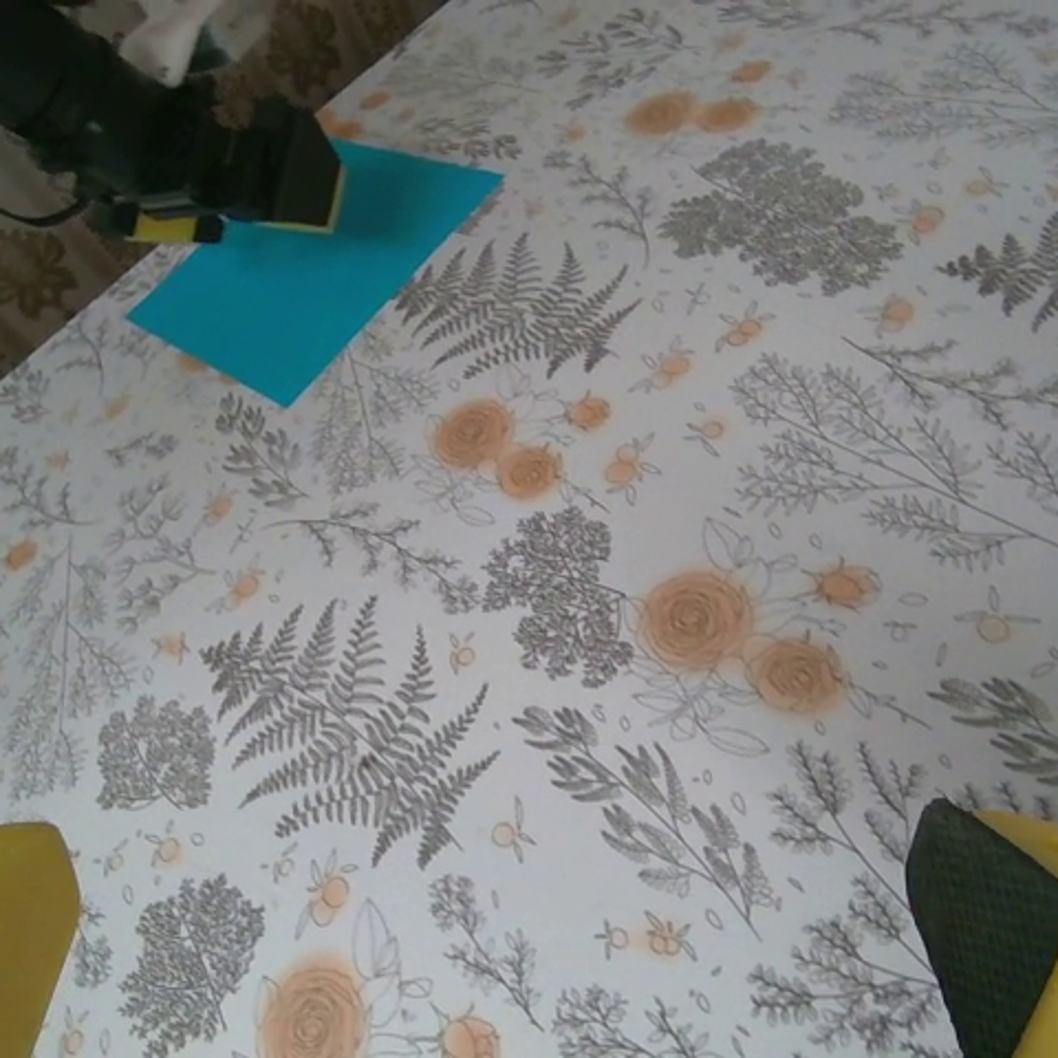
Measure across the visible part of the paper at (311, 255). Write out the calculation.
Real size ≈ 19.6 cm
Edges: (205, 363), (413, 154)
Apparent size = √((413 − 205)² + (363 − 154)²) = 295 px
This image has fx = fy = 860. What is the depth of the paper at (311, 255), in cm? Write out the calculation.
Distance from the camera = focal length × real size / apparent size = 860 × 19.6 / 295 = 57.1 cm
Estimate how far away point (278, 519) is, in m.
0.43
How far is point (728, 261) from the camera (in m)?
0.42
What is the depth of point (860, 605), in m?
0.30
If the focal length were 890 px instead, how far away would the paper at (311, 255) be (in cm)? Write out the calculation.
Distance from the camera = focal length × real size / apparent size = 890 × 19.6 / 295 = 59.1 cm
